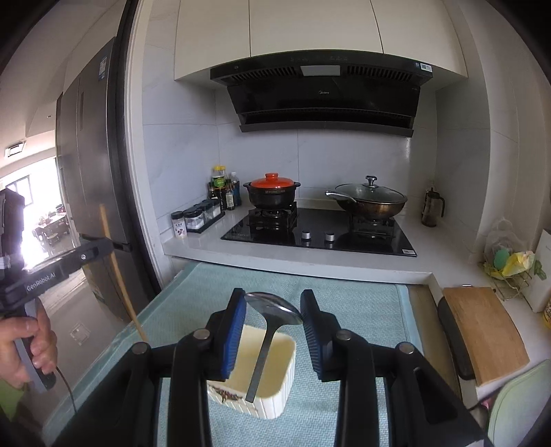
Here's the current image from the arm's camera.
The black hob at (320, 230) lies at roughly 86 centimeters from the camera.
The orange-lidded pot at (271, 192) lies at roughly 84 centimeters from the camera.
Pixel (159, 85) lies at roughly 62 centimeters from the camera.
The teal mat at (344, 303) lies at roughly 55 centimeters from the camera.
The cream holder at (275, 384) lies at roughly 25 centimeters from the camera.
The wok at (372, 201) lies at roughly 68 centimeters from the camera.
